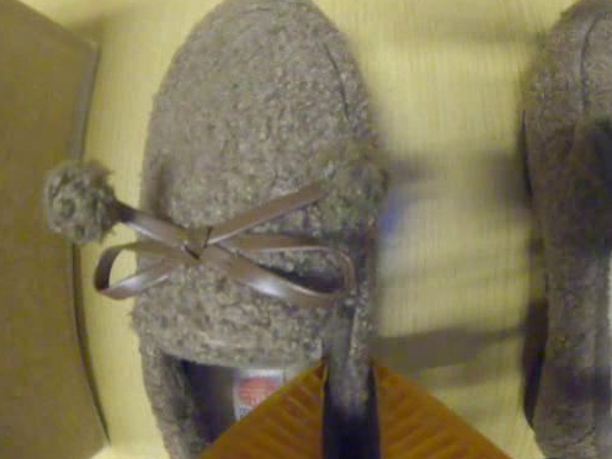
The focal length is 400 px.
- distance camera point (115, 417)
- 18.0 cm
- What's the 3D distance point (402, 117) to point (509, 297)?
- 10.2 cm
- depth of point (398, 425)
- 9.7 cm
